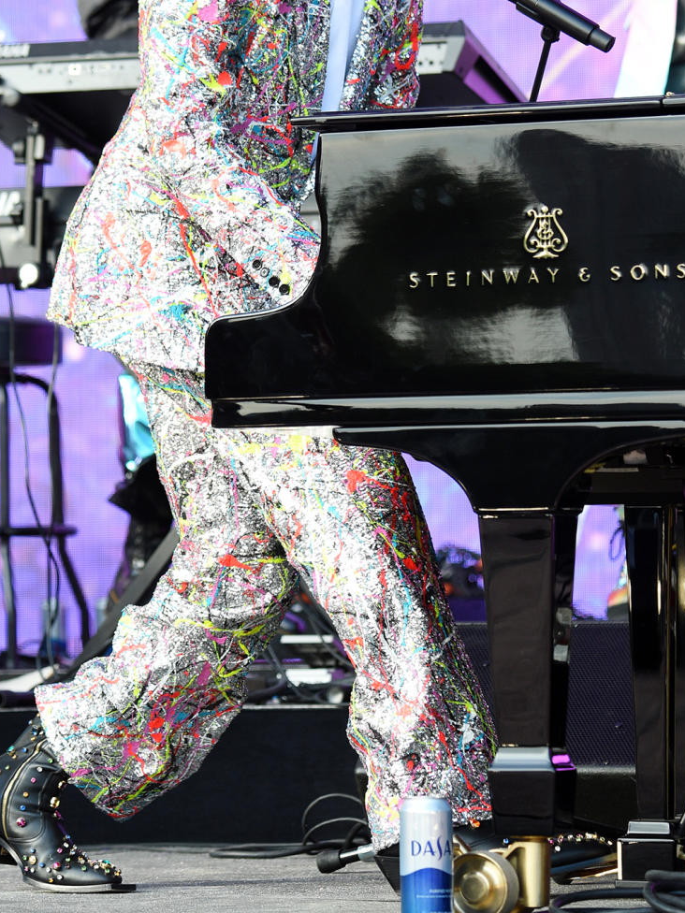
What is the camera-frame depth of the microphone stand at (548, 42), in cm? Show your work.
Opposite edges: (548, 25), (534, 103)
Actual size across the view ~ 10.4 cm
Size in the image = sqrt((548 - 534)**2 + (103 - 25)**2) = 79 px
Focal length ~ 3700 px
Depth = focal length * actual size / size in the image = 3700 * 10.4 / 79 = 487.1 cm
